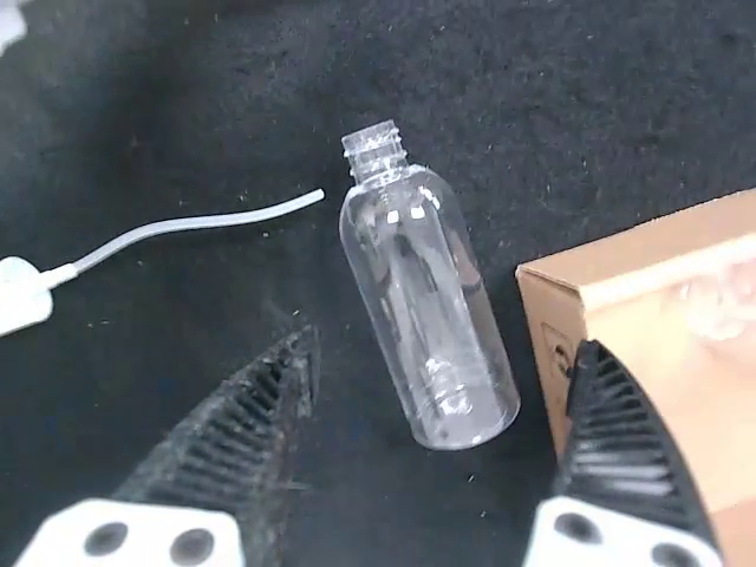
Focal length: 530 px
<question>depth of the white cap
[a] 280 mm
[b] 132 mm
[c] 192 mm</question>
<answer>[c]</answer>
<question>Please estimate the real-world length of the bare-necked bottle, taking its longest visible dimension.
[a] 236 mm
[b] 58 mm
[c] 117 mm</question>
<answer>[c]</answer>
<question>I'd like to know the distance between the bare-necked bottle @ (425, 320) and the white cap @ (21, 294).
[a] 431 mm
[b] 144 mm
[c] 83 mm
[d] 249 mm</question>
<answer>[b]</answer>
